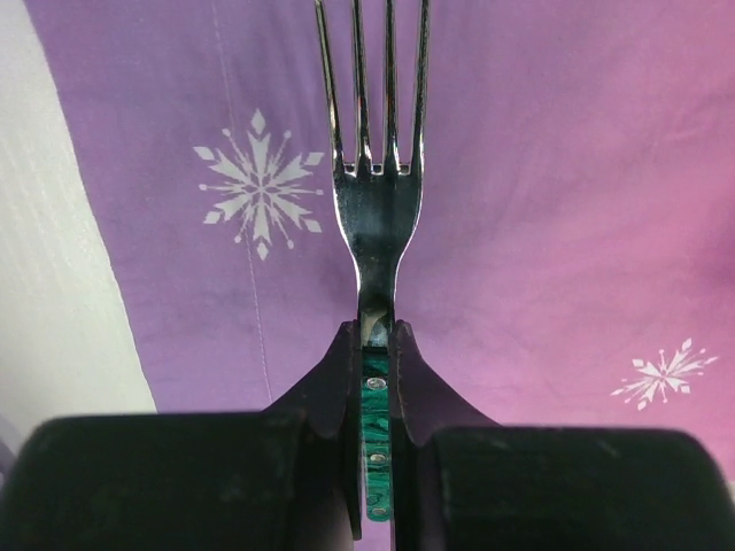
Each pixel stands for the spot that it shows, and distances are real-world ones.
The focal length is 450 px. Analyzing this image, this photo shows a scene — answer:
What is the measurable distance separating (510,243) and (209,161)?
101 millimetres

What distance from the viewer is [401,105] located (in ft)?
0.412

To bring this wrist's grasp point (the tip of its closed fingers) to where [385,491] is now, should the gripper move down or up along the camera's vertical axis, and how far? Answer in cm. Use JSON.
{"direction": "down", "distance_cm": 5.4}

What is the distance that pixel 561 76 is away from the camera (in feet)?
0.419

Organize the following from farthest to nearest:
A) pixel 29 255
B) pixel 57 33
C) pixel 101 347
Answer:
pixel 101 347
pixel 29 255
pixel 57 33

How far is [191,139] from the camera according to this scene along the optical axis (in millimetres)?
130

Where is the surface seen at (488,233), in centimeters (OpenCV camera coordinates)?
(3.9, -1.4, 15.1)

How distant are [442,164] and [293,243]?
5.4 centimetres

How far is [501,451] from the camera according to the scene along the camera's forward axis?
32 mm

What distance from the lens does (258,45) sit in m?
0.119

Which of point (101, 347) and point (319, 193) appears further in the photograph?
point (101, 347)

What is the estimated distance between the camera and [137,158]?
13.2cm

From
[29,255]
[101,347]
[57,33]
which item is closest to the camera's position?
[57,33]

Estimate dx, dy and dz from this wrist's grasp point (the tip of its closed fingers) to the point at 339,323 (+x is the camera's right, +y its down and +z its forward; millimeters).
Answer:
(-13, -2, 16)

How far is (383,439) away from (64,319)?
123 mm

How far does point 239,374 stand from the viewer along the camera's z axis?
0.577ft

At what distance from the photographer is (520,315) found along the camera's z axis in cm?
16.9

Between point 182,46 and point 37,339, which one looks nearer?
point 182,46

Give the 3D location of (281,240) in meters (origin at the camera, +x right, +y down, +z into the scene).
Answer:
(-0.030, -0.012, 0.147)

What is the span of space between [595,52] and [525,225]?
5.4 cm

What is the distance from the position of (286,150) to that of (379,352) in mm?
66

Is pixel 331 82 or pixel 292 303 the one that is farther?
pixel 292 303

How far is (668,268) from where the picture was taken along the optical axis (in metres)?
0.163

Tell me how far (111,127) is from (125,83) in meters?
0.014

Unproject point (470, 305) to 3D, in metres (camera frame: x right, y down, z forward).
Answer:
(0.036, 0.011, 0.166)

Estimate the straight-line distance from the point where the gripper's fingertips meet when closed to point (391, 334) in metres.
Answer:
0.018

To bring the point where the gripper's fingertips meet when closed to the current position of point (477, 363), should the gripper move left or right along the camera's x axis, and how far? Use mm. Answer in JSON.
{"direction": "right", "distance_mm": 41}
